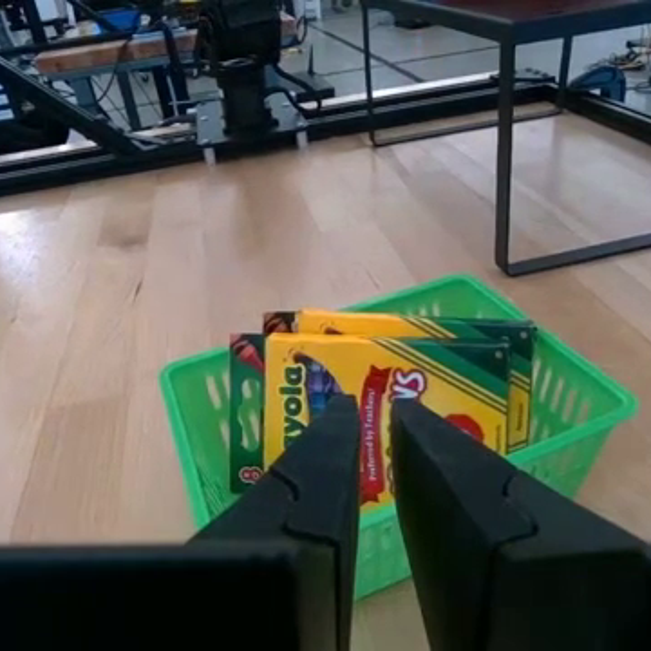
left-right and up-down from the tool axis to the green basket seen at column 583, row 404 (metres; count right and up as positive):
0.086, -0.050
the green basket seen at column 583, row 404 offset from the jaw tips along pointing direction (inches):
3.9
